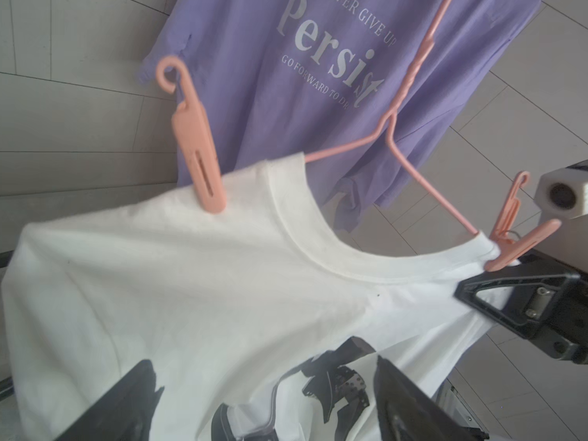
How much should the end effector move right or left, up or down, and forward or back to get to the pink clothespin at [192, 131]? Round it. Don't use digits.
four centimetres left / seven centimetres up / seven centimetres forward
